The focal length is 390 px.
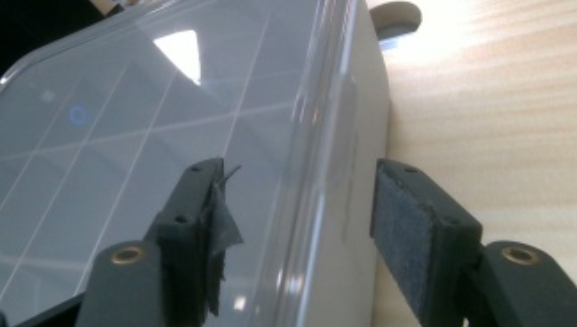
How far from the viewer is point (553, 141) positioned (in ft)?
0.599

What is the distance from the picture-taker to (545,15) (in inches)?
8.73

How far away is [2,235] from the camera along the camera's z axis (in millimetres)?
225

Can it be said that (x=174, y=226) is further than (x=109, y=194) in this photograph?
No

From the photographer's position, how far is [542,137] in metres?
0.186

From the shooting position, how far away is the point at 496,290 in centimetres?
6.5

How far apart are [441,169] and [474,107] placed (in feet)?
0.135

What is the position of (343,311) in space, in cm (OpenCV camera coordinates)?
(1.9, 5.2, 13.7)

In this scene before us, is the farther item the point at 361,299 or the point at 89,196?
the point at 89,196

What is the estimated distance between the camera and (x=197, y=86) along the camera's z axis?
0.226 metres

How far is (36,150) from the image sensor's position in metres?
0.259

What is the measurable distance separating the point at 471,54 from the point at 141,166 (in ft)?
0.655

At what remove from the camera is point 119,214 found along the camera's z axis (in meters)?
0.200

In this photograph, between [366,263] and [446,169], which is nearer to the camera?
[366,263]

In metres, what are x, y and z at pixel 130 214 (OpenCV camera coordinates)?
(-0.083, 0.027, 0.197)

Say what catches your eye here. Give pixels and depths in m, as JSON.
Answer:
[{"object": "box", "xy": [109, 153], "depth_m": 0.228}]

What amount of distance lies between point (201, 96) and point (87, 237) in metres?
0.099
